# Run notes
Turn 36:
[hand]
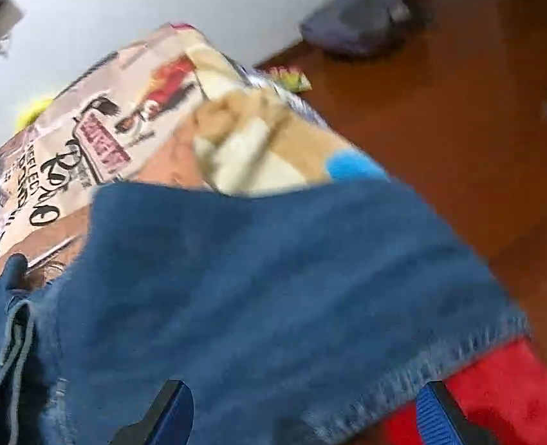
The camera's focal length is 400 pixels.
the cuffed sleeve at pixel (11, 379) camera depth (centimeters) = 18.3
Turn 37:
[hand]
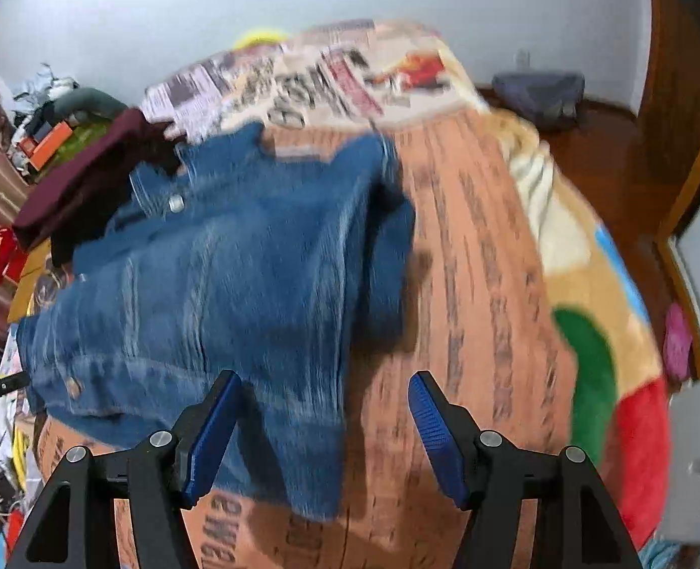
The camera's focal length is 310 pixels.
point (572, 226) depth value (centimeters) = 21.7
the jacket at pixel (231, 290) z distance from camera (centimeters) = 11.9
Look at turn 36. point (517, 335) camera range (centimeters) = 15.6
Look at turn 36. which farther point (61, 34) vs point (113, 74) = point (61, 34)
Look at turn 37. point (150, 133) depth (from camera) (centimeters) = 33.3
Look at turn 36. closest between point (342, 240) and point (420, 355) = point (420, 355)
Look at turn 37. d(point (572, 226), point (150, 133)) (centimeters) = 51.1
